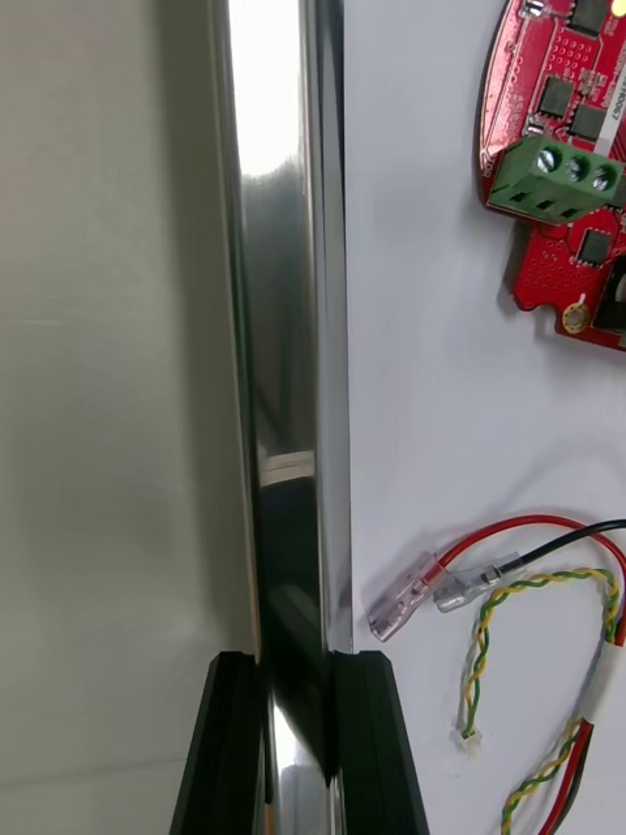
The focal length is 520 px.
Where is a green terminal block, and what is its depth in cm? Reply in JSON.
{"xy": [540, 178], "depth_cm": 8.9}
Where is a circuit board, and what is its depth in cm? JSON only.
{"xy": [561, 71], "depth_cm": 9.7}
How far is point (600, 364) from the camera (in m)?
0.118
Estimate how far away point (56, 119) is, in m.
0.083
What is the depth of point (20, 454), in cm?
9.7
